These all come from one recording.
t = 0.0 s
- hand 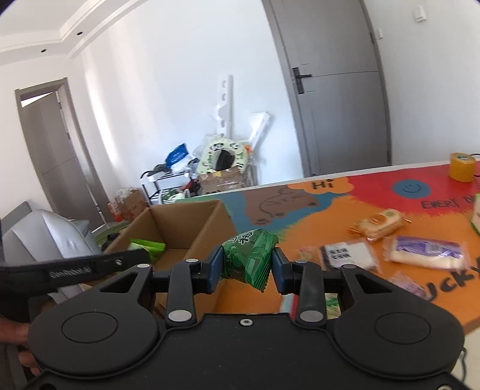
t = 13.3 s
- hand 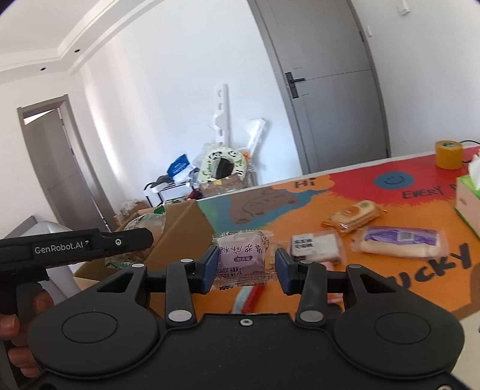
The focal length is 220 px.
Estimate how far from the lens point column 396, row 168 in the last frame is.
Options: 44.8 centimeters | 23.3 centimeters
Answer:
44.8 centimeters
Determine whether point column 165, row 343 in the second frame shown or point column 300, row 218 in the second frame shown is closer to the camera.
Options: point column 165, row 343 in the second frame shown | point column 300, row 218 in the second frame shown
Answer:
point column 165, row 343 in the second frame shown
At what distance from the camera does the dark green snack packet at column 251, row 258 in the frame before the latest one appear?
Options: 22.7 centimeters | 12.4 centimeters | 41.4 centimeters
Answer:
12.4 centimeters
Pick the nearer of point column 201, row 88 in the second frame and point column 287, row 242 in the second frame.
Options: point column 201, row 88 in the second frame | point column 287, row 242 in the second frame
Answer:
point column 287, row 242 in the second frame
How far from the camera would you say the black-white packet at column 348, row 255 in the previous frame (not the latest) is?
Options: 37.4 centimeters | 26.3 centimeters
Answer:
26.3 centimeters
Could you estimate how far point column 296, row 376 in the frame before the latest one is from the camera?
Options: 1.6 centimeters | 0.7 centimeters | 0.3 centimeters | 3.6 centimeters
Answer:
3.6 centimeters
